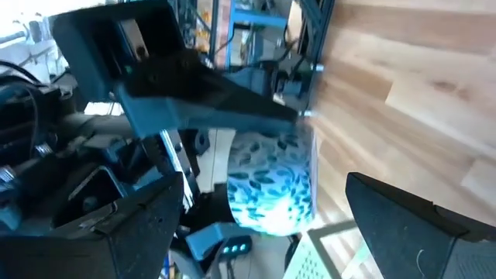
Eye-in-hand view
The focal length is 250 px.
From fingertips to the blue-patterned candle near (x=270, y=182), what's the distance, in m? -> 0.002
